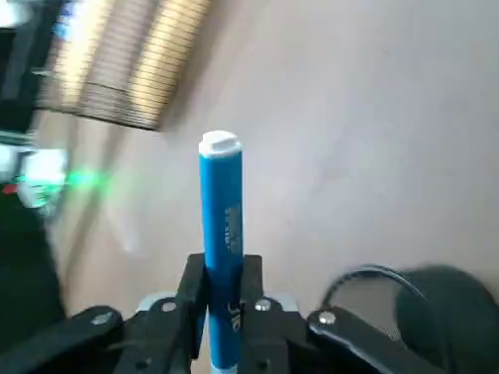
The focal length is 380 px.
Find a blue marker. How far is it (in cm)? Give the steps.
Position in the image: (219, 148)
Opposite edges: (204, 252), (242, 251)
Size in pixels = sqrt((242 - 204)**2 + (252 - 251)**2) = 38 px
Physical size ~ 1.3 cm
Distance from the camera = focal length * physical size / size in pixels = 380 * 1.3 / 38 = 13.0 cm
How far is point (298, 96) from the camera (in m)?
0.47
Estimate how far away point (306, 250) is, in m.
0.41
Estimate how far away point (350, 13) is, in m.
0.43
